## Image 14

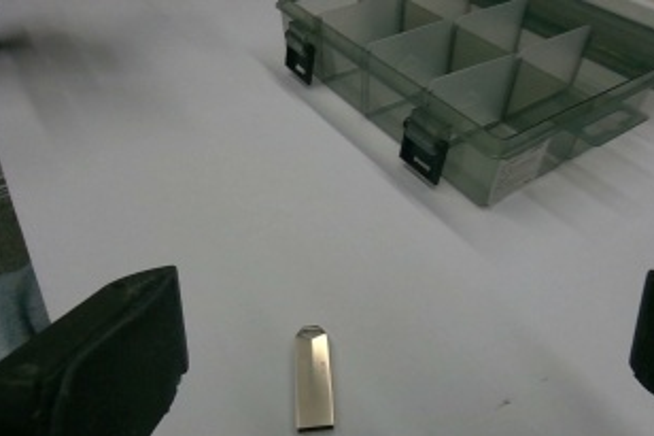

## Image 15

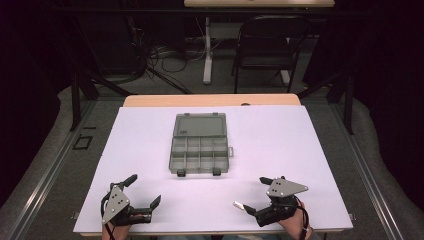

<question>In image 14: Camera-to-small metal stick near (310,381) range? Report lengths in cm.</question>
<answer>16.2 centimeters</answer>
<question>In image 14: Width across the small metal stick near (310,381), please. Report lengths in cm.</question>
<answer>1.3 centimeters</answer>
